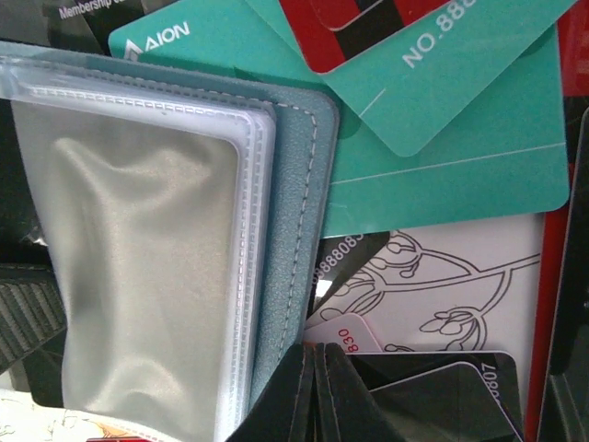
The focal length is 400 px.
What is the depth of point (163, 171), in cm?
8.3
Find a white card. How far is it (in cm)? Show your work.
Position in the image: (346, 331)
Edge pixels: (304, 333), (372, 333)
Apparent size = 372 - 304 = 68 px
Physical size ≈ 1.7 cm
Distance from the camera = focal length × physical size / apparent size = 400 × 1.7 / 68 = 10.0 cm
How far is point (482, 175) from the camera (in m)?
0.07
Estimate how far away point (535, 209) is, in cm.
7.0
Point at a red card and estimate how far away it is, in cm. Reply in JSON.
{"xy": [340, 27], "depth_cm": 6.7}
